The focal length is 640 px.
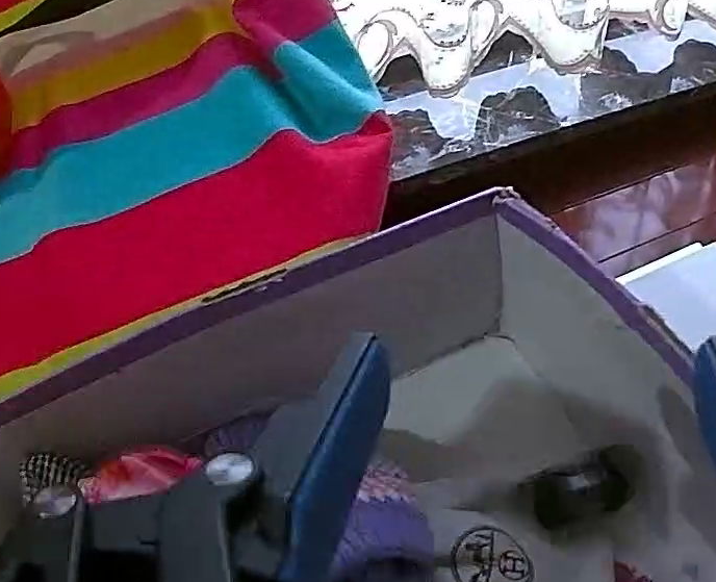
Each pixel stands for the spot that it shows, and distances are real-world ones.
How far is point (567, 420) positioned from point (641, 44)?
1.026 meters

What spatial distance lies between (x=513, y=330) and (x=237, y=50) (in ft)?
0.715

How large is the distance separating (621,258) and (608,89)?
321 millimetres

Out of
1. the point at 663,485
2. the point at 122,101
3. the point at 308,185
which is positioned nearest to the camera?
the point at 663,485

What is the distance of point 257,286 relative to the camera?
0.809ft

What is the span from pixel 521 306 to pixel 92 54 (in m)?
0.326

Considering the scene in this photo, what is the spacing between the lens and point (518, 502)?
0.904 ft

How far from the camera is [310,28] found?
338mm

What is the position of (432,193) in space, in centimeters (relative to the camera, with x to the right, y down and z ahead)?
(12.1, -16.0, 103.7)

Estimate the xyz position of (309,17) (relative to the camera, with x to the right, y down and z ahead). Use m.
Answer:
(-0.033, -0.150, 0.339)

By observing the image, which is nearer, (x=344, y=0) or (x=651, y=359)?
(x=651, y=359)

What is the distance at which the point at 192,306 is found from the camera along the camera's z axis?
264mm

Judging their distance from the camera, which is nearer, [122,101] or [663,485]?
[663,485]

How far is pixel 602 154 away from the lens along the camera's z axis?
1099 mm

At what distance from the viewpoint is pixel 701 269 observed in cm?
33.0

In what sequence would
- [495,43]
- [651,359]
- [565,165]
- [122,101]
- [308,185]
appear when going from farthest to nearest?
[565,165] → [495,43] → [122,101] → [308,185] → [651,359]

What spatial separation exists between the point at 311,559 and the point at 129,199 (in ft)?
0.855

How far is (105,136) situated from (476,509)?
27.1cm

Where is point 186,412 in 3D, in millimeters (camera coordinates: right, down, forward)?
(-81, 57, 286)

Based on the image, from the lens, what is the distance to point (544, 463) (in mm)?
298

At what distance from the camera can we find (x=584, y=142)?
3.651ft

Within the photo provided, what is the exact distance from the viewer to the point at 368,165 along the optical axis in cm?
29.8

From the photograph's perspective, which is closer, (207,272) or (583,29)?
(207,272)
